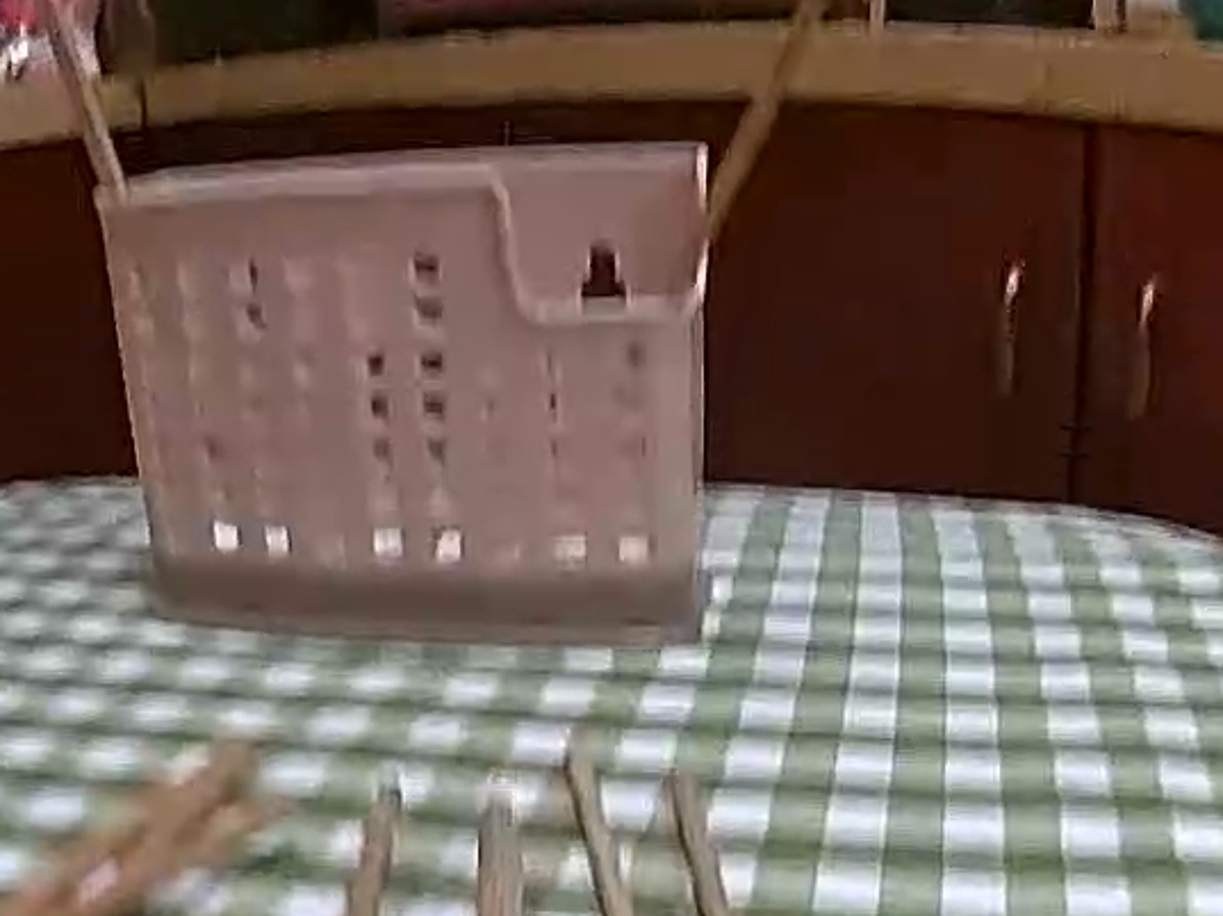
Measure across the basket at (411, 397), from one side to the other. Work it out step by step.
Actual size: about 14.7 cm
Opposite edges: (402, 153), (414, 632)
Apparent size = sqrt((414 - 402)^2 + (632 - 153)^2) = 479 px
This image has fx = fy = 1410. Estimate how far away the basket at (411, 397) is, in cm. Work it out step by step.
Depth = focal length * actual size / apparent size = 1410 * 14.7 / 479 = 43.3 cm
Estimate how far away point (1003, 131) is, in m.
0.64
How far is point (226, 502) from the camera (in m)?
0.44
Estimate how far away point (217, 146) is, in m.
0.99
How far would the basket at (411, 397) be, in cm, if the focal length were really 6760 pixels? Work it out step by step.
Depth = focal length * actual size / apparent size = 6760 * 14.7 / 479 = 207.5 cm
